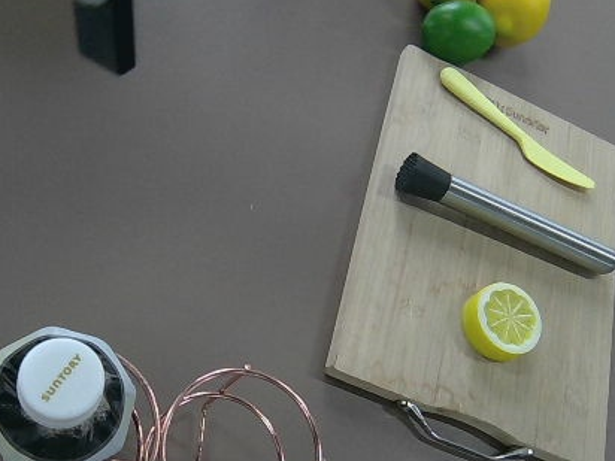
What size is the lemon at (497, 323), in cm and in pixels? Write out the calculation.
Physical size ≈ 6.2 cm
Edge pixels: (467, 339), (534, 305)
Size in the image = √((534 - 467)² + (339 - 305)²) = 75 px
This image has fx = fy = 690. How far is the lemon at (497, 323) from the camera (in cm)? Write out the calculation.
Distance = focal length × physical size / size in the image = 690 × 6.2 / 75 = 57.0 cm
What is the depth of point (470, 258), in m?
0.573
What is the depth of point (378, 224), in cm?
55.9
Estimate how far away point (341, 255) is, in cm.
55.6
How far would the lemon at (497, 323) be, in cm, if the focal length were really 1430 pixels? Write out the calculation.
Distance = focal length × physical size / size in the image = 1430 × 6.2 / 75 = 118.2 cm
